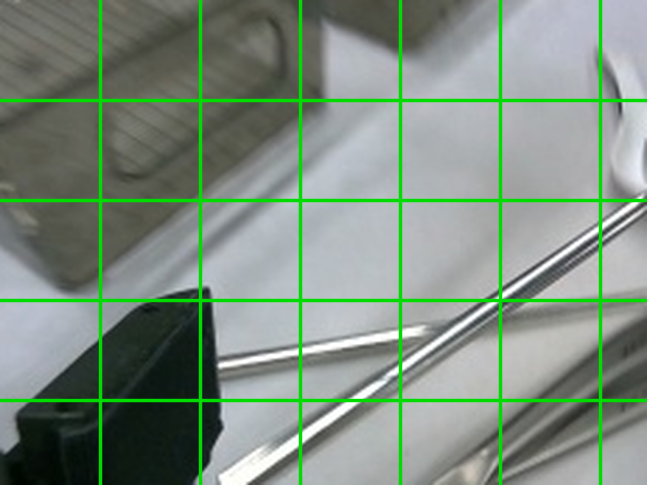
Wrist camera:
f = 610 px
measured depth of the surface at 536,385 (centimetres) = 20
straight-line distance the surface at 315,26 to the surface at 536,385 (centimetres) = 17
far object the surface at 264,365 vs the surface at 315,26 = surface at 315,26
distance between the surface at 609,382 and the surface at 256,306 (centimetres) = 13
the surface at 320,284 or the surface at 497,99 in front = surface at 320,284
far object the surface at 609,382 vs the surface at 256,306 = surface at 256,306
